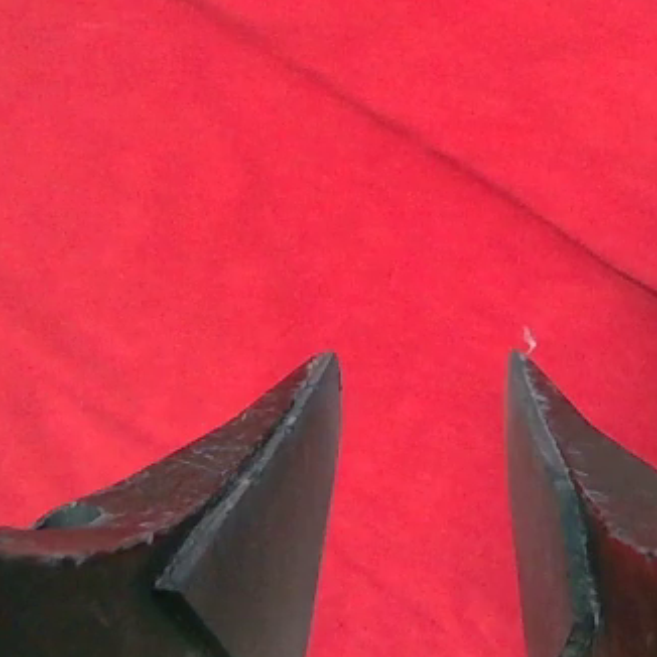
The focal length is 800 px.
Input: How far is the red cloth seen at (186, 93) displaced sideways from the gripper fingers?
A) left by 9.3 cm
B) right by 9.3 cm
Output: A)
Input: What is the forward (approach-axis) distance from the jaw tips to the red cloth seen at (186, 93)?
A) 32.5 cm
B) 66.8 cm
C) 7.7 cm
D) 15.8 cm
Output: D)
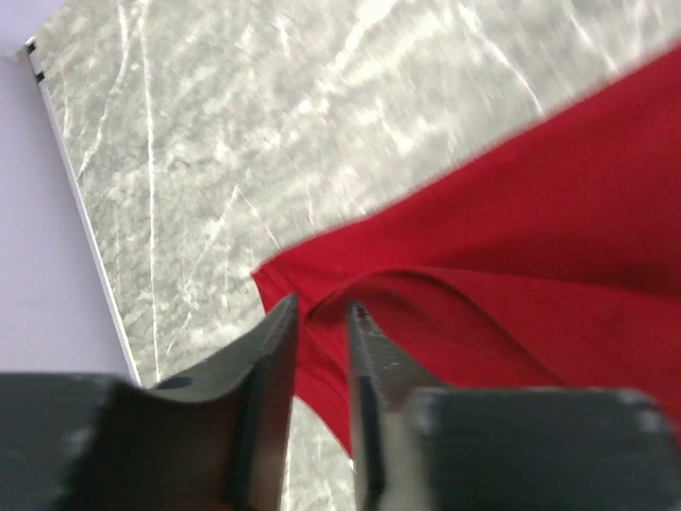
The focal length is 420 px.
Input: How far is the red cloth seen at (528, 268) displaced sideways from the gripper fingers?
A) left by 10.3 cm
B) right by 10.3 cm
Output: B)
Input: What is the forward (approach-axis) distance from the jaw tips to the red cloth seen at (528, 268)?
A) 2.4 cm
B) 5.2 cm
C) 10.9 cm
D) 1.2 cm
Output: B)
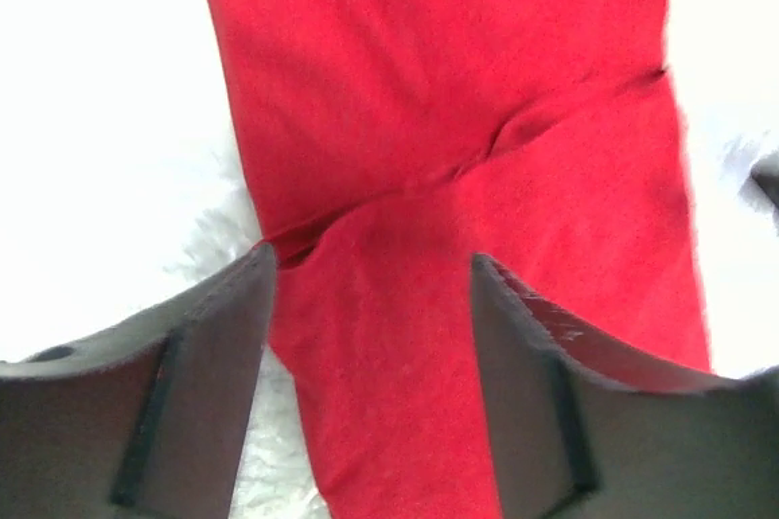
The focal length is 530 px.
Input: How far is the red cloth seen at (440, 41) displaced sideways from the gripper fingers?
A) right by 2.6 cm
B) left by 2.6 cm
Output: A)
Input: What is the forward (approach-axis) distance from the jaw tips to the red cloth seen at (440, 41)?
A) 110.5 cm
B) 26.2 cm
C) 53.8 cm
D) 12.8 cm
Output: D)
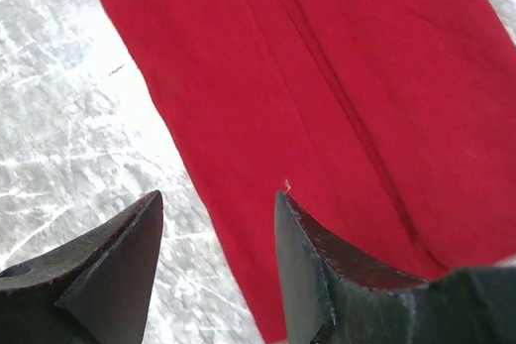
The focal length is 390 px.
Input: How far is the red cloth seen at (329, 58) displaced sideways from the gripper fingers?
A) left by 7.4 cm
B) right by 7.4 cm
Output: B)
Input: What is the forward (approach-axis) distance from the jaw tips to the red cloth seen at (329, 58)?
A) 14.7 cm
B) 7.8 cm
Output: A)
